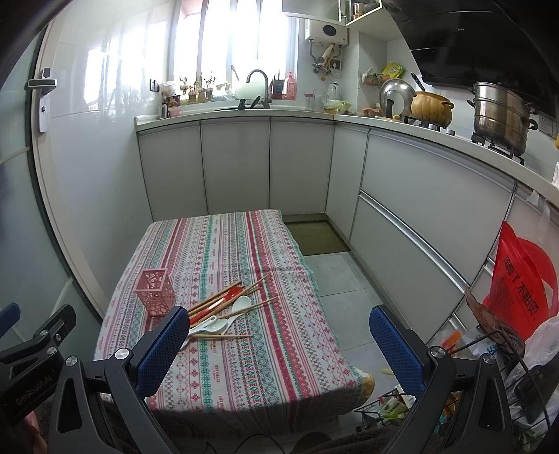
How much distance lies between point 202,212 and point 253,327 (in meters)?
1.056

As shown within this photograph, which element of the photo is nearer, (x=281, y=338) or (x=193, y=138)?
(x=281, y=338)

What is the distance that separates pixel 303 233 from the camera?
4.755 feet

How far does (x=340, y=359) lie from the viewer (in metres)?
0.413

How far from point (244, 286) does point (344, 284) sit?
642mm

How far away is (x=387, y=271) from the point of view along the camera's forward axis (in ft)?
2.874

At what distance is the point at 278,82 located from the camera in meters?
1.410

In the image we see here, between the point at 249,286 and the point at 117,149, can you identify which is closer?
the point at 249,286

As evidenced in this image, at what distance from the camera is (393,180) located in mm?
767

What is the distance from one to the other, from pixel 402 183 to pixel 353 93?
1.113 meters

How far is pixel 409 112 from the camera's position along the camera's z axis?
0.966 m

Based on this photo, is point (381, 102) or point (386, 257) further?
point (381, 102)

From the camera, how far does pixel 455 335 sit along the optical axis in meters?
0.382

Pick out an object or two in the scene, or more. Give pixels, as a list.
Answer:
- wire basket (395,409)
- red bag (521,290)

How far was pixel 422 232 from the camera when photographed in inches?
25.38

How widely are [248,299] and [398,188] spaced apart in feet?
2.274

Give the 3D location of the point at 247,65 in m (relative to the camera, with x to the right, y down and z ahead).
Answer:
(-0.285, -1.533, 1.340)

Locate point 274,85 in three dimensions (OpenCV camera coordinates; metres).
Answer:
(-0.049, -1.317, 1.418)
